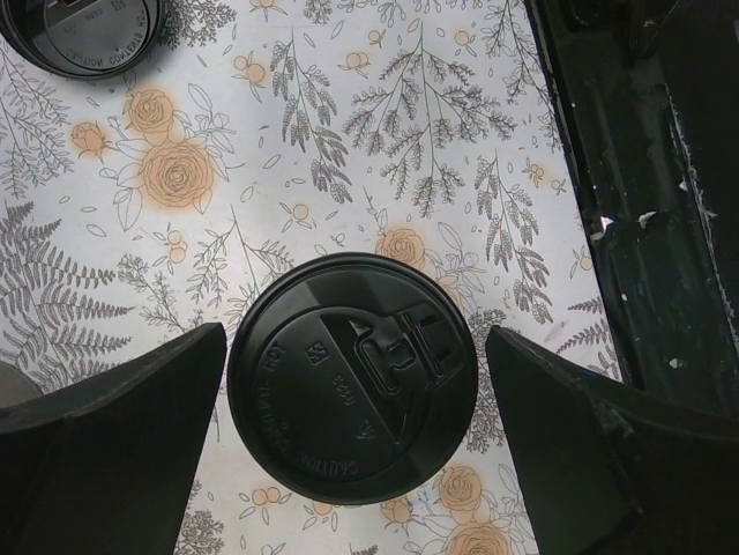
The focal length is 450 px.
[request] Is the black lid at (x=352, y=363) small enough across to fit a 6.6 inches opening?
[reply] yes
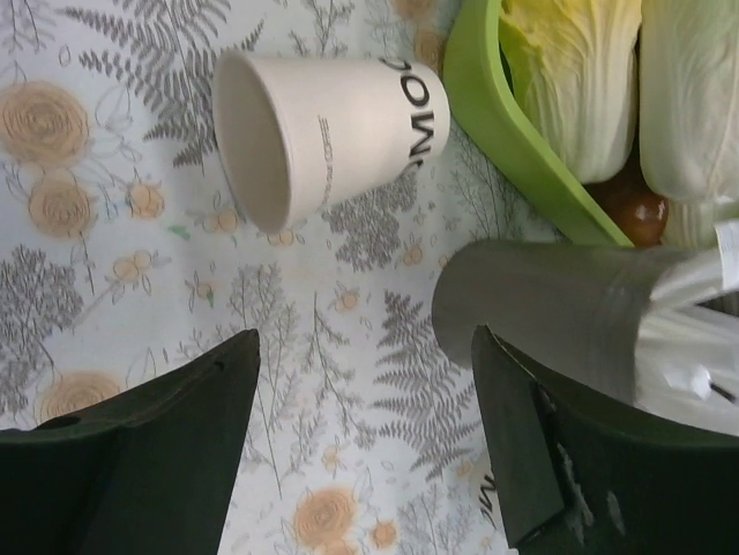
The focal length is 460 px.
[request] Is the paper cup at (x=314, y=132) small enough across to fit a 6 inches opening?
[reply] yes
